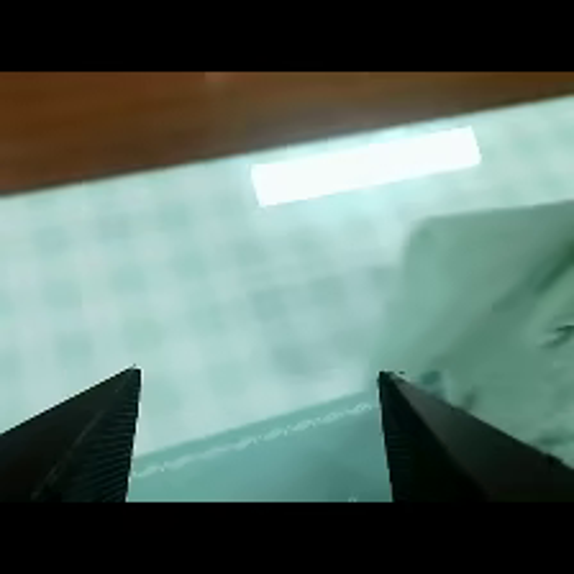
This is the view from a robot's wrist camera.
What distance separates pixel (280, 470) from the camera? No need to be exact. about 65 cm
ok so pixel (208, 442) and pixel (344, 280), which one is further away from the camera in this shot pixel (344, 280)
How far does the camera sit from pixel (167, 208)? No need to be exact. about 78 cm
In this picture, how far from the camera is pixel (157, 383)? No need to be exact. about 68 cm
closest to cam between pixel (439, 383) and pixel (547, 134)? pixel (439, 383)
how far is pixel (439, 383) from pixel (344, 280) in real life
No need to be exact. about 17 cm
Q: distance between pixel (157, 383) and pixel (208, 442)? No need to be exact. about 9 cm
